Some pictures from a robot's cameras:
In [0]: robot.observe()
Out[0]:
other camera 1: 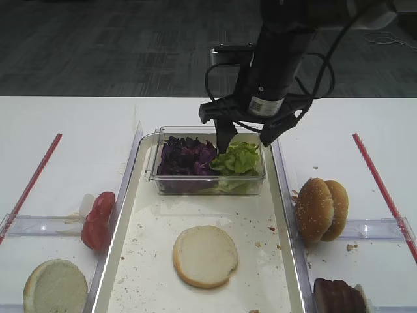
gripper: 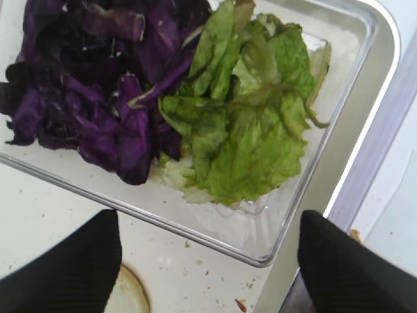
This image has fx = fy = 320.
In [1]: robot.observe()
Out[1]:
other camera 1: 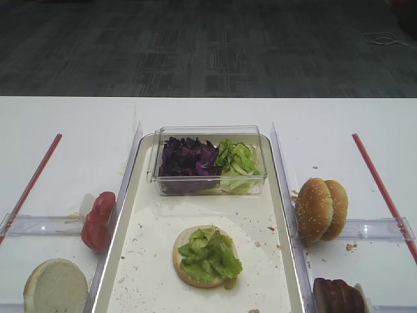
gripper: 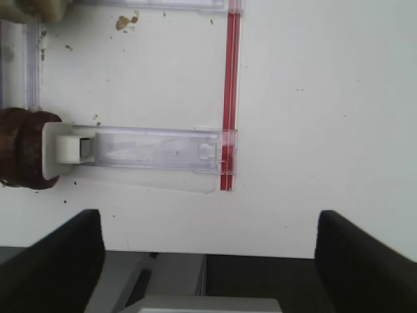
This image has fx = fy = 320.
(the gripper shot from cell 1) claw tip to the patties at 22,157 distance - 153 mm.
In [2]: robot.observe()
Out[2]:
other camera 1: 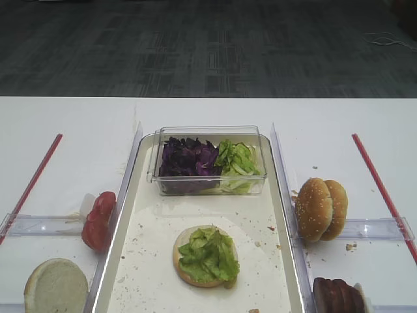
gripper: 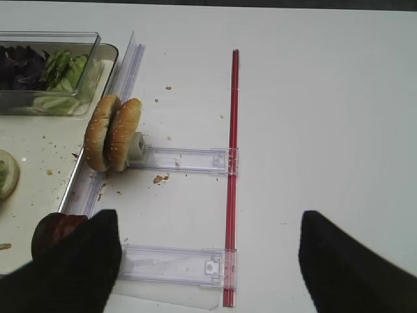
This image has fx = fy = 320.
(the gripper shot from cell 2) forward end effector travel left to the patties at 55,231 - 139 mm.
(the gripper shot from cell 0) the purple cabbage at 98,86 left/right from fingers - Left 64 mm.
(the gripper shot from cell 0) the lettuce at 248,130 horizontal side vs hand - Right.
